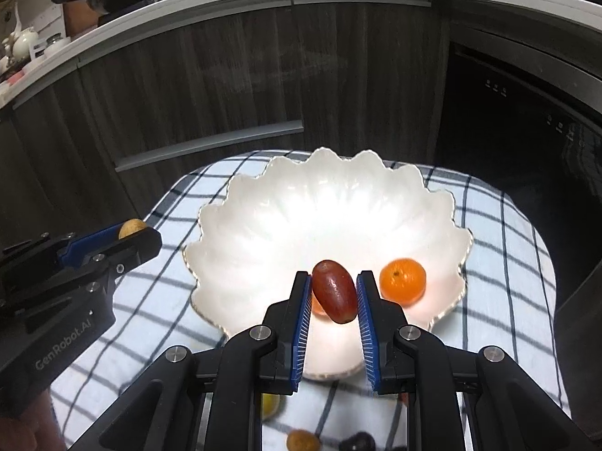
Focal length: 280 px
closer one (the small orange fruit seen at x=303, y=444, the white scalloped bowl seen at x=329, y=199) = The small orange fruit
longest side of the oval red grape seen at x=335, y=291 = 1.1 in
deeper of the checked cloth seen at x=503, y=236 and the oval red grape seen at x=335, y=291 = The checked cloth
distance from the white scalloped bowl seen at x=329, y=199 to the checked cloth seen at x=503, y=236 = 9.4 in
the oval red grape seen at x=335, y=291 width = 0.7 in
